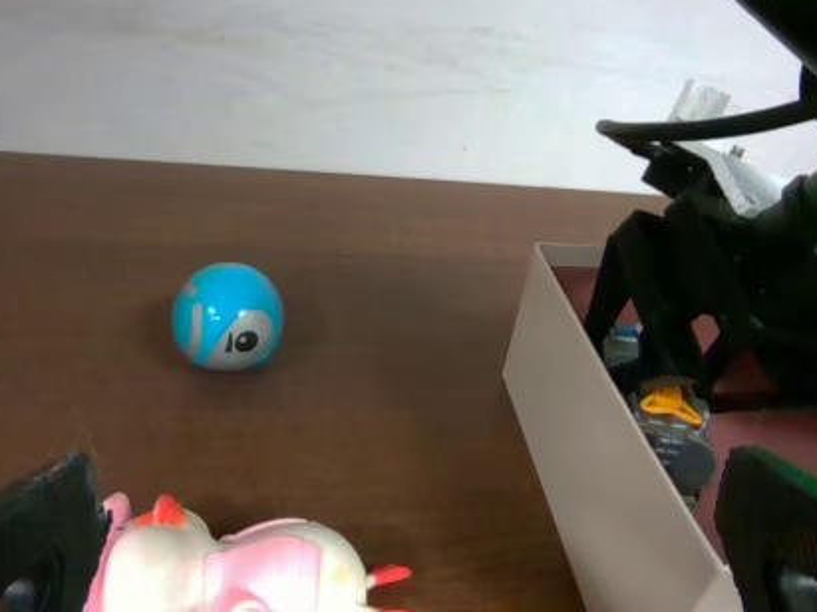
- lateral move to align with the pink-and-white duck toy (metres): 0.04 left
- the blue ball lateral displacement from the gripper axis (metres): 0.10 left
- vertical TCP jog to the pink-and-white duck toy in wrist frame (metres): 0.11 down
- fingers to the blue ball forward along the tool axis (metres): 0.22
